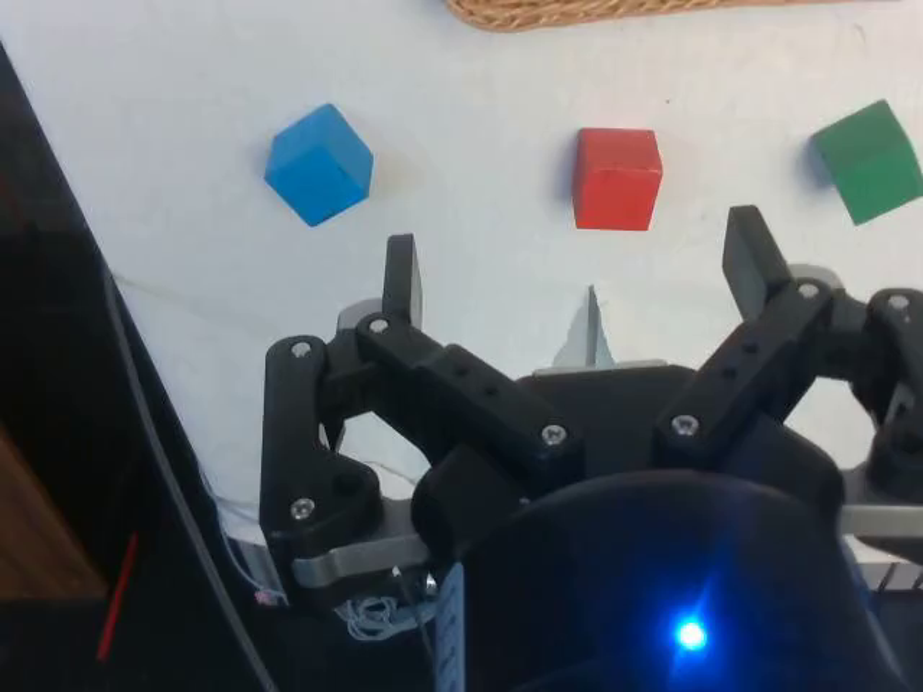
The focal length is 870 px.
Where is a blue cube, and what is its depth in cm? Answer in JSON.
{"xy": [319, 166], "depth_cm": 55.7}
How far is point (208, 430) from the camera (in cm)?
83.7
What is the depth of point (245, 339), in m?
0.748
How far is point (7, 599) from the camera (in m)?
1.137
